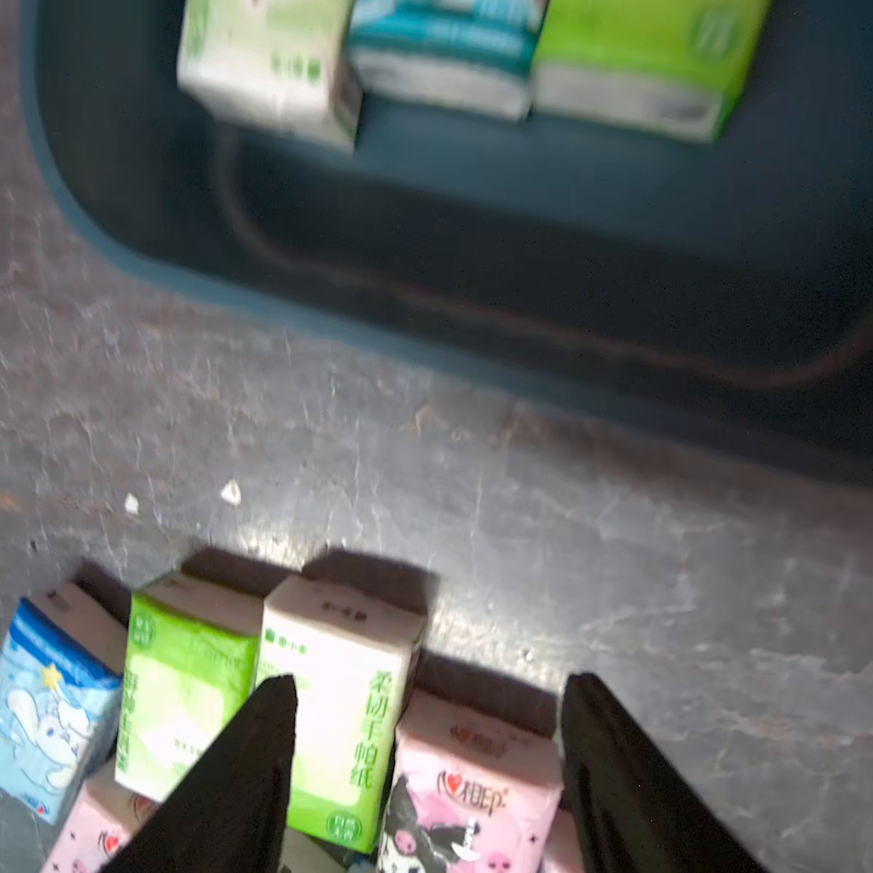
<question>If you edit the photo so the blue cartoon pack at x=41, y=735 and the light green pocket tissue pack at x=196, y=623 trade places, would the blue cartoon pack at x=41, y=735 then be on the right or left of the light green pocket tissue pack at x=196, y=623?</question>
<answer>Right</answer>
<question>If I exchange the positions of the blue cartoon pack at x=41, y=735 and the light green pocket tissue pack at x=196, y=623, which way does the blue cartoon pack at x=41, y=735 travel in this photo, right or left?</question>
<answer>Right</answer>
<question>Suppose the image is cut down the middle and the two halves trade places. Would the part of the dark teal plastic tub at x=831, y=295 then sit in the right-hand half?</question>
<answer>No</answer>
